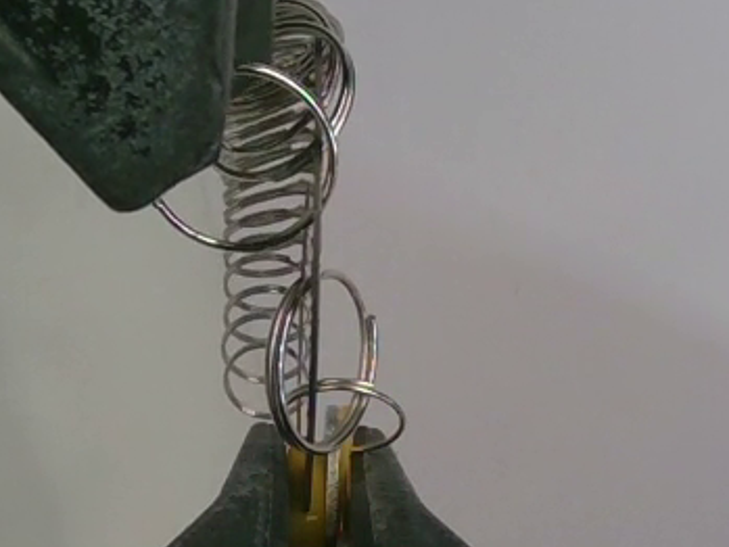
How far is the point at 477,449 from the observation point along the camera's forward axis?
718mm

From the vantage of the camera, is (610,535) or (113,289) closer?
(113,289)

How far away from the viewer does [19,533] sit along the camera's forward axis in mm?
414

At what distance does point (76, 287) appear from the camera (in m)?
0.528

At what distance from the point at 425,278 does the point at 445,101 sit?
0.455 ft

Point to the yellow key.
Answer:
(308, 516)

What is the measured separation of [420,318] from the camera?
0.725 m

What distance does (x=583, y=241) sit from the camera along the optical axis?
691 millimetres

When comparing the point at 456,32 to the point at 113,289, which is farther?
the point at 456,32

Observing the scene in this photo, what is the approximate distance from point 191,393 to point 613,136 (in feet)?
1.189

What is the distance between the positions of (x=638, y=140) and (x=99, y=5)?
65.0 cm

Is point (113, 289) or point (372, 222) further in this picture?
point (372, 222)

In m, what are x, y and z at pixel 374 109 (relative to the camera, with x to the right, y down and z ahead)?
(0.007, -0.128, 0.726)

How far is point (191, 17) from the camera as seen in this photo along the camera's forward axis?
0.246ft

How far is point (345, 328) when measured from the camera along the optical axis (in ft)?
2.423

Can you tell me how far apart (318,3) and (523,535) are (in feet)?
1.497

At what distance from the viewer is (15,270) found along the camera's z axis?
1.570 ft

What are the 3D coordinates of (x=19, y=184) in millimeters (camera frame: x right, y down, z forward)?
(-197, -50, 511)
